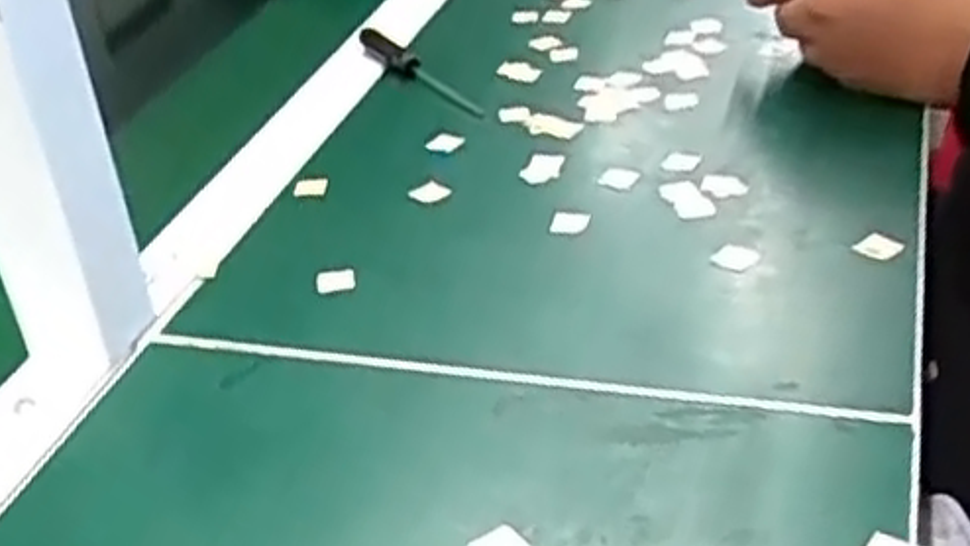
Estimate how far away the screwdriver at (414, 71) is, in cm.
70.7
